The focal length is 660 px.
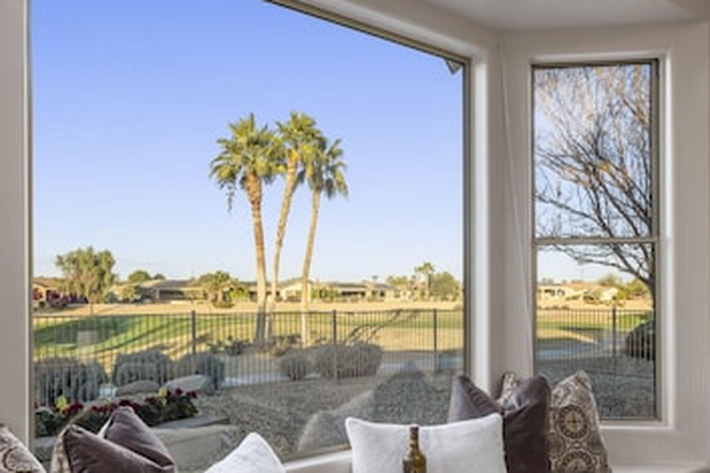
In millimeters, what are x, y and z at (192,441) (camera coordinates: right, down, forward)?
(-539, 680, 2120)

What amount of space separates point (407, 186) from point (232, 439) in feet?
4.21

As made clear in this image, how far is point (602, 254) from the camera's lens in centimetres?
305

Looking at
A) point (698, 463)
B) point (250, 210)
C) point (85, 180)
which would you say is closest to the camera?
point (85, 180)

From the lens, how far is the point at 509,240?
3.03m

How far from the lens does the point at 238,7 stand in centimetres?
240

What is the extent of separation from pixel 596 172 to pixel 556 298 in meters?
0.61

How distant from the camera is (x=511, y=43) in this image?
3.12 m

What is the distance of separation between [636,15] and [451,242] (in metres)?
1.26

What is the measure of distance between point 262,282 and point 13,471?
1.08 meters

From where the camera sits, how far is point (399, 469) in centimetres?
229

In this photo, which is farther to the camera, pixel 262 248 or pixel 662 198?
pixel 662 198

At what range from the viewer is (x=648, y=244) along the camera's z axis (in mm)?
3040

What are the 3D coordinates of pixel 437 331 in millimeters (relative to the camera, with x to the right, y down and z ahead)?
(364, 422, 2886)

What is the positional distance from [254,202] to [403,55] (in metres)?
0.98

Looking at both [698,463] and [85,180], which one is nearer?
[85,180]

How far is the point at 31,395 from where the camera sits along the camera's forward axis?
5.95ft

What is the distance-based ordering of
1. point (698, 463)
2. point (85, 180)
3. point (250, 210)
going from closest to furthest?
point (85, 180) < point (250, 210) < point (698, 463)

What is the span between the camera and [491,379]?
2.90m

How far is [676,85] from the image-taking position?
3023 mm

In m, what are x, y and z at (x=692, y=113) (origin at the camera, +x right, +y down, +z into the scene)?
(1.50, -0.53, 2.99)

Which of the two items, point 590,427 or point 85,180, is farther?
point 590,427

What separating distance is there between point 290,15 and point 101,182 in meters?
0.98
